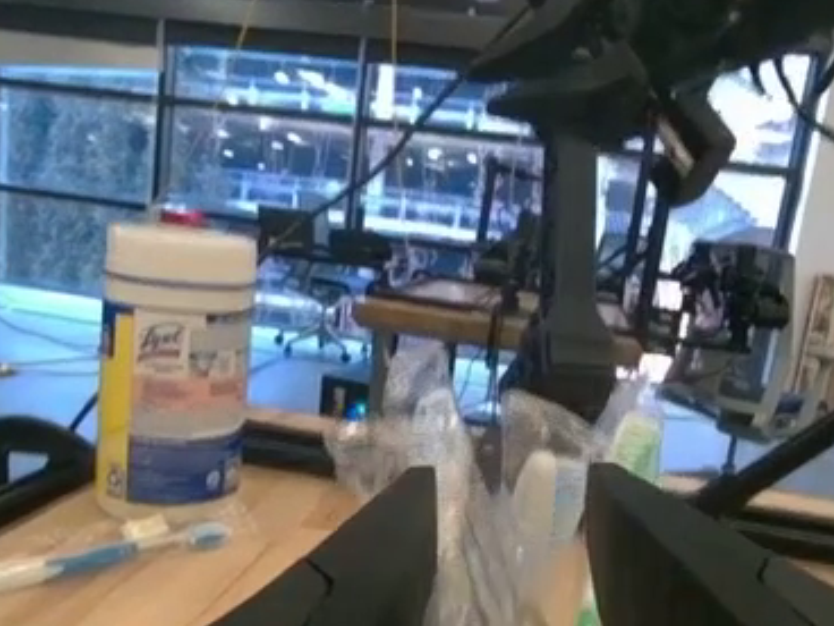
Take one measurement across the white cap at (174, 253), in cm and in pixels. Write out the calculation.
Actual span ≈ 10.0 cm
Opposite edges: (106, 247), (255, 261)
Span in pixels = √((255 − 106)² + (261 − 247)²) = 150 px
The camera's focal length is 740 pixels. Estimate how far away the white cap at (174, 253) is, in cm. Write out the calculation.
Depth = focal length × actual span ÷ span in pixels = 740 × 10.0 ÷ 150 = 49.3 cm
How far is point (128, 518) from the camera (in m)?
0.527
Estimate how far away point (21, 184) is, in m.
5.114
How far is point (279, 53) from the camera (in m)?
4.802
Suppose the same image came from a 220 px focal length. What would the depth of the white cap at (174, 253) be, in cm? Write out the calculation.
Depth = focal length × actual span ÷ span in pixels = 220 × 10.0 ÷ 150 = 14.7 cm
